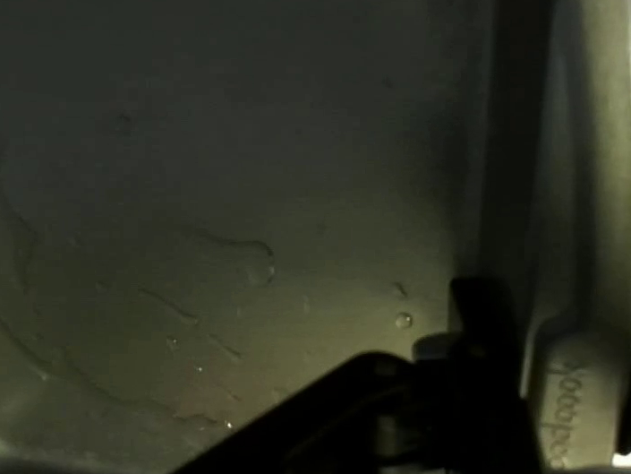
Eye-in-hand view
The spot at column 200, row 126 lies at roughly 17.1 centimeters from the camera.
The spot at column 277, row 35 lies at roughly 15.5 centimeters from the camera.
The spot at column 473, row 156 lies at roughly 15.2 centimeters from the camera.
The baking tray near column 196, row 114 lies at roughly 17.0 centimeters from the camera.
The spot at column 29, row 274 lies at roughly 20.9 centimeters from the camera.
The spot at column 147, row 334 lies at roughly 20.7 centimeters from the camera.
